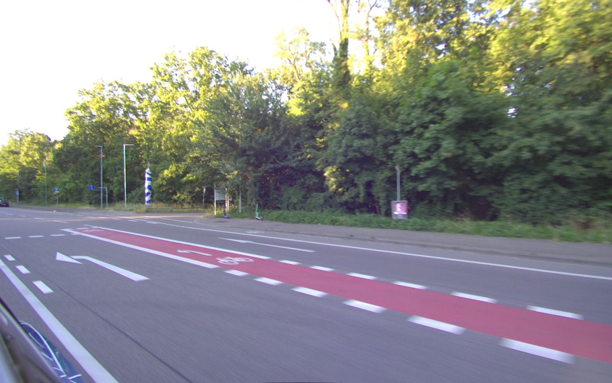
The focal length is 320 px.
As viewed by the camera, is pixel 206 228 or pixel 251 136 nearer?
pixel 206 228

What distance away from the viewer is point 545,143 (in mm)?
12111

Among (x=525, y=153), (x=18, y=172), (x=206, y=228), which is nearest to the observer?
(x=525, y=153)

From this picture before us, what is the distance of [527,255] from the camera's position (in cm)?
894

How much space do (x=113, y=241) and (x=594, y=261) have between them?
14563 mm

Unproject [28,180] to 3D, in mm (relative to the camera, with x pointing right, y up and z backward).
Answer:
(-62571, 2133, -73007)

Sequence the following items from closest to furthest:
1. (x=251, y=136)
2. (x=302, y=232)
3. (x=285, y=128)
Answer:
1. (x=302, y=232)
2. (x=251, y=136)
3. (x=285, y=128)

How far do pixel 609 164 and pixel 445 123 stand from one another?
19.4ft

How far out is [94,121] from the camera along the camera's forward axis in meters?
48.9

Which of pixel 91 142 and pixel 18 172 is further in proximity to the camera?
pixel 18 172

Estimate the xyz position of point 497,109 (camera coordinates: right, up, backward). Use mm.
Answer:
(7577, 3045, -12277)

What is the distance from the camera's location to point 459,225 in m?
13.5

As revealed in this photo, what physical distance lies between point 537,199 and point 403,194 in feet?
18.4

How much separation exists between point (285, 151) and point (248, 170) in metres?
3.67

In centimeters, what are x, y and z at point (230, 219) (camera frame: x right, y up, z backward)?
(-524, -208, -2371)

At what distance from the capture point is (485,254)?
933 cm

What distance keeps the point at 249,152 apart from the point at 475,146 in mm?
13221

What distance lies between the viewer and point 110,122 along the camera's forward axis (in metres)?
51.0

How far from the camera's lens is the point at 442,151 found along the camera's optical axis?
1262 cm

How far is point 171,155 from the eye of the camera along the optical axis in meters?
39.9

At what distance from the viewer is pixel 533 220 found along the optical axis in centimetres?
1285

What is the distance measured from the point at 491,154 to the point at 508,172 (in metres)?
1.07

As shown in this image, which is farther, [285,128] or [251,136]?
[285,128]
